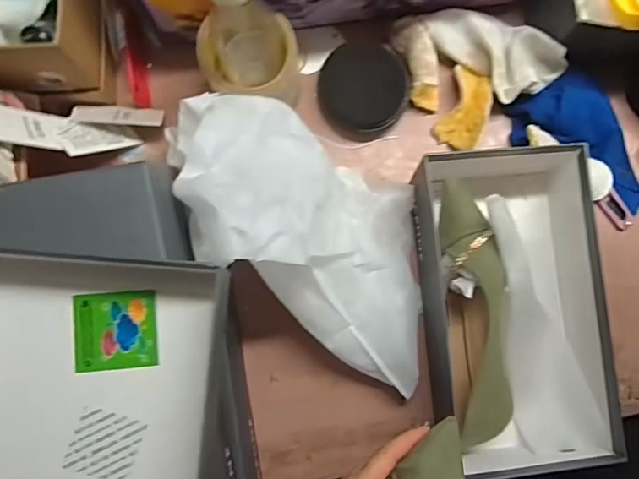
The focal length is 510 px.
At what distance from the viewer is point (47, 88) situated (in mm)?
520

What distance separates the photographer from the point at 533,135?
0.52 meters

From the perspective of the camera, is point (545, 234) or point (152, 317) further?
point (545, 234)

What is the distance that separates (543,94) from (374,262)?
26.4 centimetres

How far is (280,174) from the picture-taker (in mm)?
392

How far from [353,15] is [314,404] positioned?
1.335 ft

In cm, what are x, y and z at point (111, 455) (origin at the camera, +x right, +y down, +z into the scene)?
(-12.8, 13.8, 32.5)

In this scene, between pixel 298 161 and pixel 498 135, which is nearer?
pixel 298 161

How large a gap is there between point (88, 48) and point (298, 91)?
0.20 meters

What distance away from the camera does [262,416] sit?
0.51m

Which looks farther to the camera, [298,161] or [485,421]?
[485,421]

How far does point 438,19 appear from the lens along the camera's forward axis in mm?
547

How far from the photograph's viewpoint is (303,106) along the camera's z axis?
0.57m

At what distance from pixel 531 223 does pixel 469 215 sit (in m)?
0.12

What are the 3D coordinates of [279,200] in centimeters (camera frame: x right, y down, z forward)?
(-2.7, -2.7, 38.7)

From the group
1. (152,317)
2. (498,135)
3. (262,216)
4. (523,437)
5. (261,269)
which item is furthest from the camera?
(498,135)

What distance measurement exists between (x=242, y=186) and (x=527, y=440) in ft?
1.25

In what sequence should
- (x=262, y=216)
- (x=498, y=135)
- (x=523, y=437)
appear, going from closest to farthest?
1. (x=262, y=216)
2. (x=523, y=437)
3. (x=498, y=135)

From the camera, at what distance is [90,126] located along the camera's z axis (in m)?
0.53

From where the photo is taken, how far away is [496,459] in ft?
1.56

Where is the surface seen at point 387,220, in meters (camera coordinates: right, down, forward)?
(0.070, -0.017, 0.502)

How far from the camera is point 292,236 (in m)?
0.39
